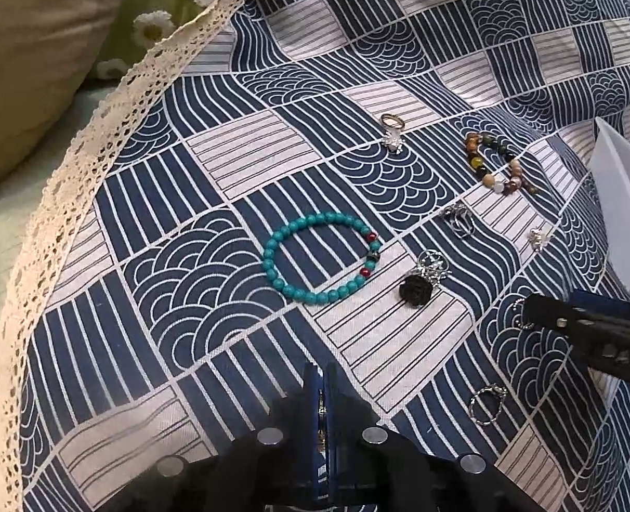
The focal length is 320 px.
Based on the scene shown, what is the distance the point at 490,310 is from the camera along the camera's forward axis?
176 mm

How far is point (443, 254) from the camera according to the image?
192mm

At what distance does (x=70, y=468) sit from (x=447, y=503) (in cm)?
16.5

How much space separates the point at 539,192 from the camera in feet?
0.824

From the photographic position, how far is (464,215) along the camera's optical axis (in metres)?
0.213

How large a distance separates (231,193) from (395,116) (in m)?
0.165

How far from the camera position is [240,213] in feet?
0.601

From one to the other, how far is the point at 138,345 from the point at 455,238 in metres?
0.201

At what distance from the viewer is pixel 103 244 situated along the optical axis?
16.2 centimetres

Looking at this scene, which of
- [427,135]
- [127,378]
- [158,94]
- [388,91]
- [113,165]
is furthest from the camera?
[388,91]

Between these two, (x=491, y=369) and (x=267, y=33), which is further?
(x=267, y=33)

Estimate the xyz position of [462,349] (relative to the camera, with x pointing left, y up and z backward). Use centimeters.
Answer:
(-8.3, -5.1, -16.1)

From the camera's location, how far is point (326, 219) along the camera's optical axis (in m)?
0.187

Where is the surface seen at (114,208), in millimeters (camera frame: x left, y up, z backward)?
(127, 34, -175)

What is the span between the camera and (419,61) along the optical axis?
1.045 ft

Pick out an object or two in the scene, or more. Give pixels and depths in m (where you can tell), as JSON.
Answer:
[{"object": "blue-and-white patterned cloth", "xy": [261, 155], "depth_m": 0.211}, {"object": "gold ring", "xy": [322, 415]}, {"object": "turquoise bead bracelet", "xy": [322, 257]}, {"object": "silver ring", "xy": [488, 403]}]

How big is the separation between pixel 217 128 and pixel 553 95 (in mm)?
419

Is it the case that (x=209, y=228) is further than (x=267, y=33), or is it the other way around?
(x=267, y=33)
